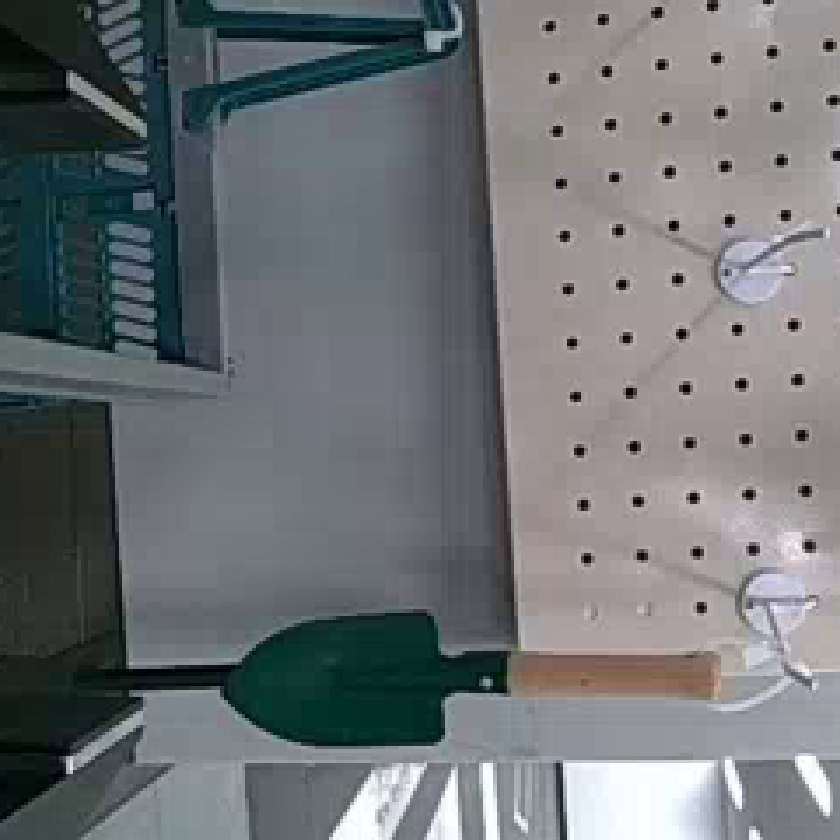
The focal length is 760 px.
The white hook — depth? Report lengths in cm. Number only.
39.3

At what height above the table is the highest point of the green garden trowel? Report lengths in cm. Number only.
13.8

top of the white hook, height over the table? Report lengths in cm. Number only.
4.2

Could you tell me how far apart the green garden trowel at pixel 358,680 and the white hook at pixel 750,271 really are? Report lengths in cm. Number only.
27.7

